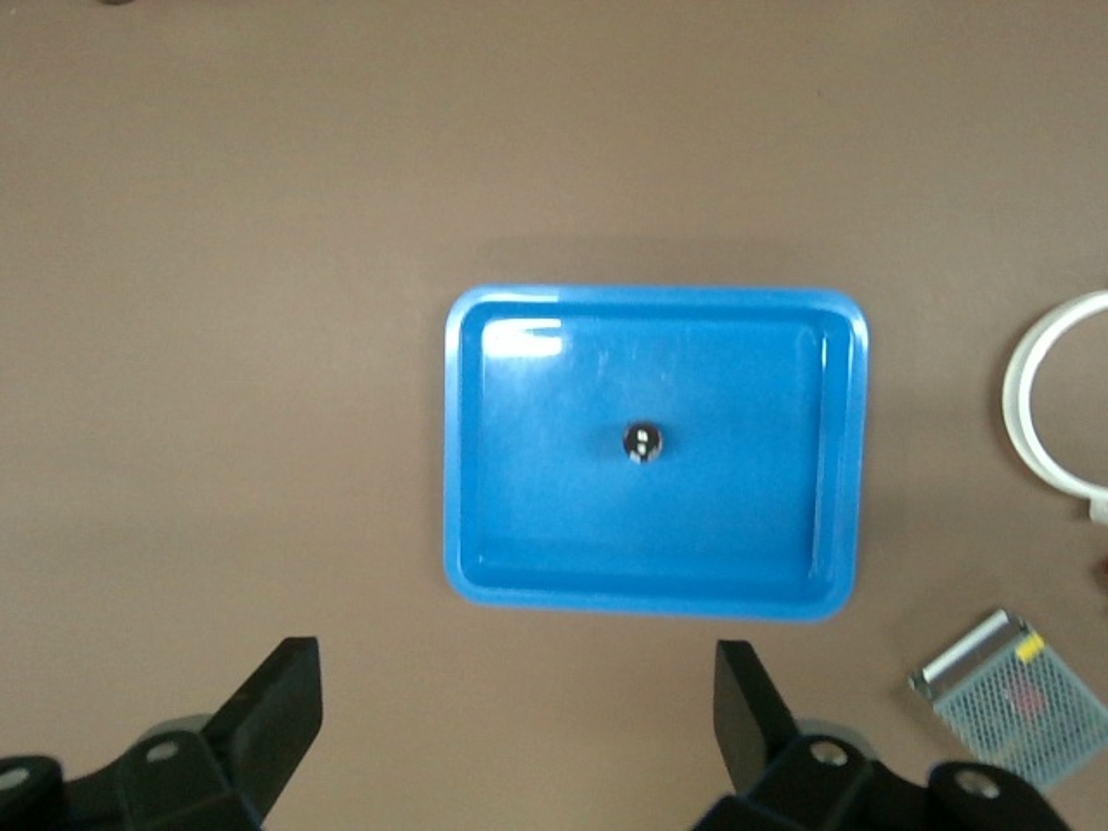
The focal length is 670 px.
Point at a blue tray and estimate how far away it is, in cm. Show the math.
Pixel: (733, 523)
Opposite edges: (446, 449), (861, 455)
Size in the image = √((861 - 446)² + (455 - 449)²) = 415 px
Physical size ≈ 33.7 cm
Depth = focal length × physical size / size in the image = 670 × 33.7 / 415 = 54.4 cm
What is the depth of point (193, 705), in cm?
62.6
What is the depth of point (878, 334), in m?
0.548
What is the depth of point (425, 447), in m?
0.587
